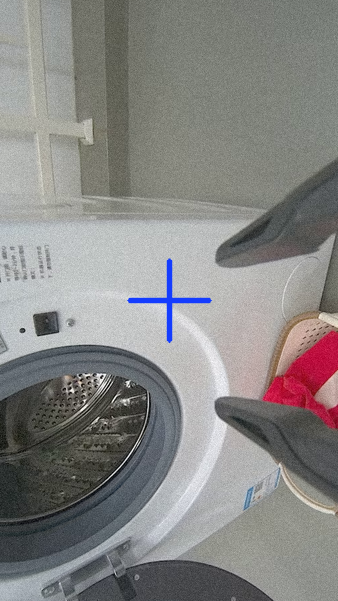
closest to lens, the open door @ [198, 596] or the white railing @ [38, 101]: open door
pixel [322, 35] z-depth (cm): 56
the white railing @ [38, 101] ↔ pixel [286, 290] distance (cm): 108
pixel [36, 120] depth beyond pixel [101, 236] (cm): 82
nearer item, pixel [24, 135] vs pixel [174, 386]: pixel [174, 386]
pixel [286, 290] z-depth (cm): 50
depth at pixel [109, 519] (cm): 49
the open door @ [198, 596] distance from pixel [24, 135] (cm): 136
